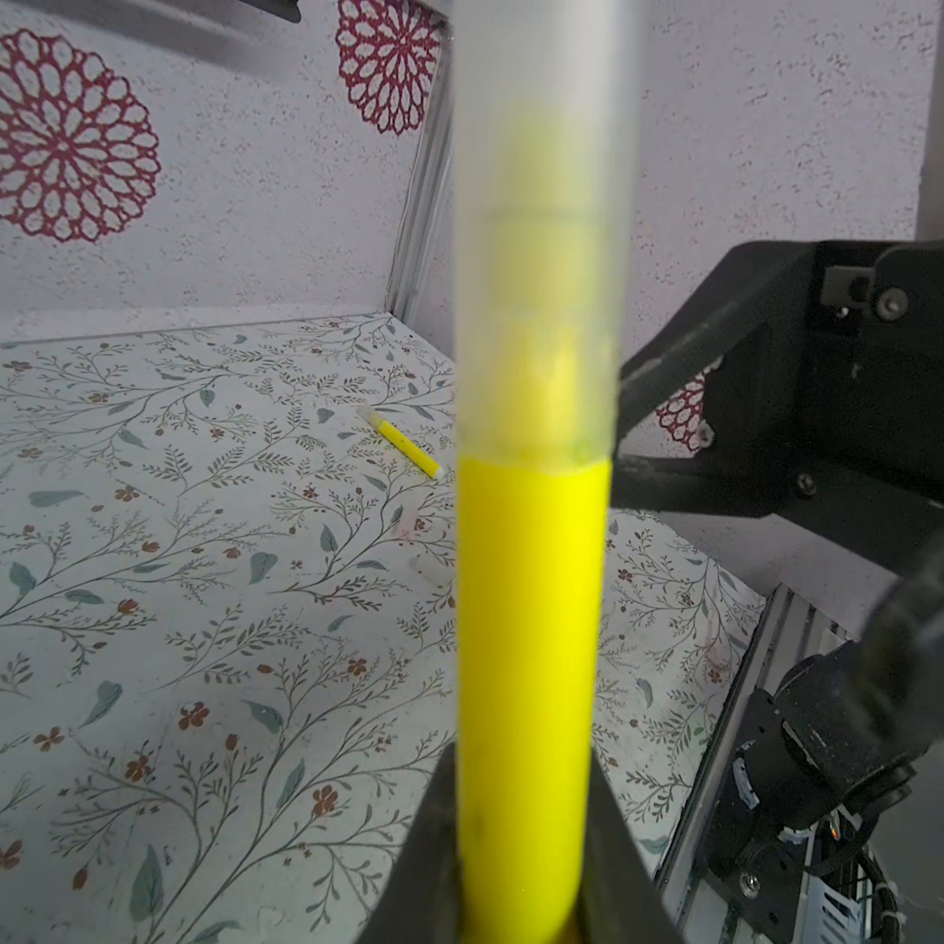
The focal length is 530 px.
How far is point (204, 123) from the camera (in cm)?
58.4
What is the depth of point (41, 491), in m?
0.408
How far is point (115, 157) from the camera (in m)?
0.540
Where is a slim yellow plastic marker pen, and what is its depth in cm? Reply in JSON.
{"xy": [547, 76], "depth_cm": 4.0}
